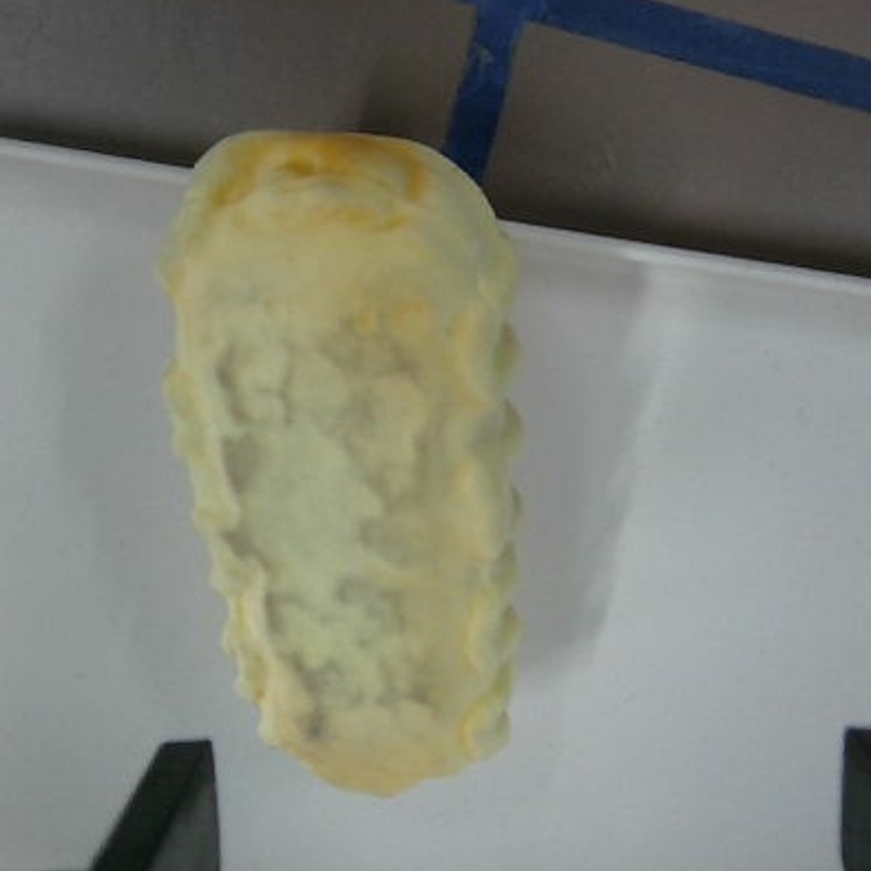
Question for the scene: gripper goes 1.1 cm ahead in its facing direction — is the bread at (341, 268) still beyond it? Yep
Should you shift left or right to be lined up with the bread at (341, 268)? Compared with the jaws, the bread at (341, 268) is off to the left.
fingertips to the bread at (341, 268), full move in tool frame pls Measured from the fingertips in the gripper's frame, the bread at (341, 268) lies 3.0 cm to the left, 7.5 cm up and 2.3 cm forward.
